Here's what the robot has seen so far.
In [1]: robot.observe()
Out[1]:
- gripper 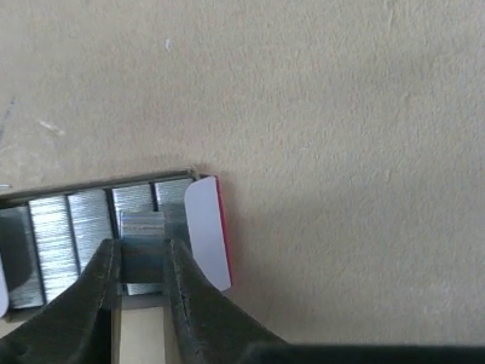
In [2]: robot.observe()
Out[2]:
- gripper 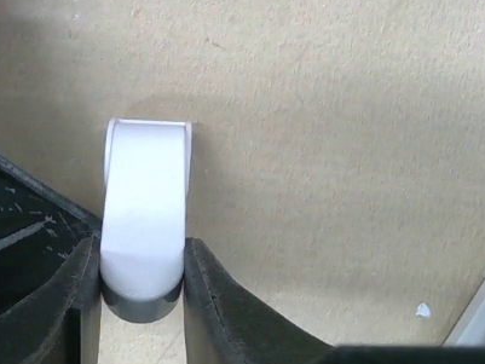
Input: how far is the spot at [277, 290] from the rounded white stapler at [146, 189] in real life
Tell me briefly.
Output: 0.079 m or so.
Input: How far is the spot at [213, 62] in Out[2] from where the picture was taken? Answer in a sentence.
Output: The camera is 0.184 m from the spot at [213, 62] in Out[2].
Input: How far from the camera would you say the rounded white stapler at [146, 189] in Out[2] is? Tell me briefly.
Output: I'd say 0.145 m.
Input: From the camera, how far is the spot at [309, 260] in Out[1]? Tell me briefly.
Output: 0.177 m, roughly.
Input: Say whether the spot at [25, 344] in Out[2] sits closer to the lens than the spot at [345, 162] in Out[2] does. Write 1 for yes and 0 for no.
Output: 1
